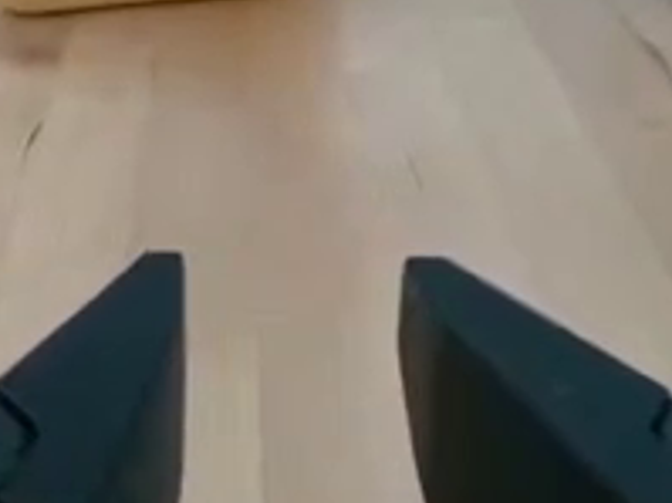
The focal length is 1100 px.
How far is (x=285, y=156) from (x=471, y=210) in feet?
0.273

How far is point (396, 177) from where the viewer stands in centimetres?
44.3

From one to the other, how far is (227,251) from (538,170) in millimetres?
129

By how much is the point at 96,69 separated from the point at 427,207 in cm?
20.5

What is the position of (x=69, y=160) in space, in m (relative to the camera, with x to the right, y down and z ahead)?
(-0.116, -0.040, 0.466)

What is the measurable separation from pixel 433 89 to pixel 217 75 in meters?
0.104

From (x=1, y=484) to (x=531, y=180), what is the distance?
38.9 cm

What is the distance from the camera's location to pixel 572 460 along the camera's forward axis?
0.238ft

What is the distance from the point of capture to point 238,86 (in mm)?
515

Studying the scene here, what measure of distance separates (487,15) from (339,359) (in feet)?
0.889

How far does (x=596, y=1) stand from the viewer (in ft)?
1.869

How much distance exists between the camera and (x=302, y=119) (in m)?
0.485

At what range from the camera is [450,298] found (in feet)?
0.318

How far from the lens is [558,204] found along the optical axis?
423 mm

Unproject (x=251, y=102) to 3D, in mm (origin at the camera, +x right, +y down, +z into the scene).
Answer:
(-39, -69, 499)

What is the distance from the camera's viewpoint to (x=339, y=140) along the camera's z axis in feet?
1.541

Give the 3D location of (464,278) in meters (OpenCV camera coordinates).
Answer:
(0.011, 0.002, 0.102)

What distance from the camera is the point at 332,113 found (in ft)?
1.606
